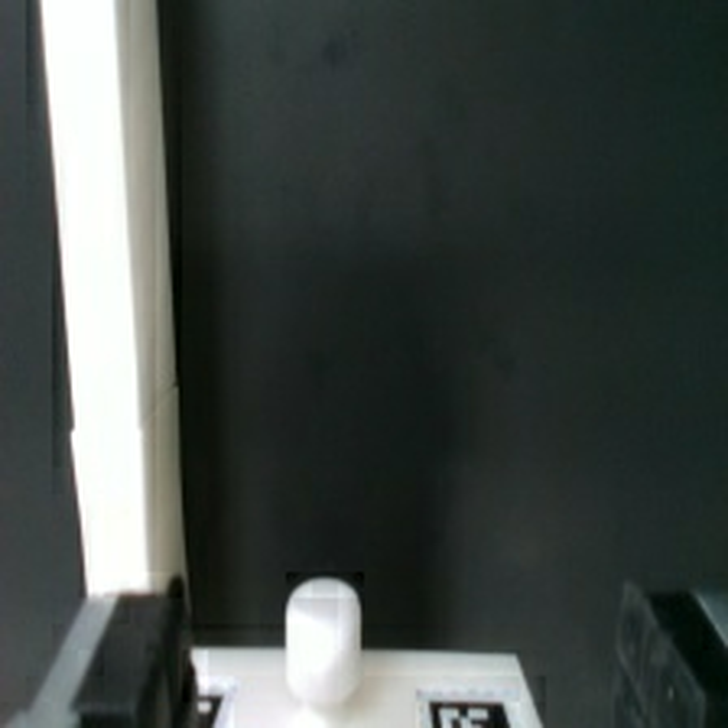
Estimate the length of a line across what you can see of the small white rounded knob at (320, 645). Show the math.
Actual span ~ 1.7 cm
Edges: (287, 645), (359, 645)
Apparent span = 359 - 287 = 72 px
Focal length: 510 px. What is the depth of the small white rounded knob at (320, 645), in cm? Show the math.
Distance = focal length * actual span / apparent span = 510 * 1.7 / 72 = 12.0 cm
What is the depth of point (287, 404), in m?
0.186
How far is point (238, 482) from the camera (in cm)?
19.0
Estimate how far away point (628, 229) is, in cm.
17.9
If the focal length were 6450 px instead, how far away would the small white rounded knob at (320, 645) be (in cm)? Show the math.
Distance = focal length * actual span / apparent span = 6450 * 1.7 / 72 = 152.3 cm
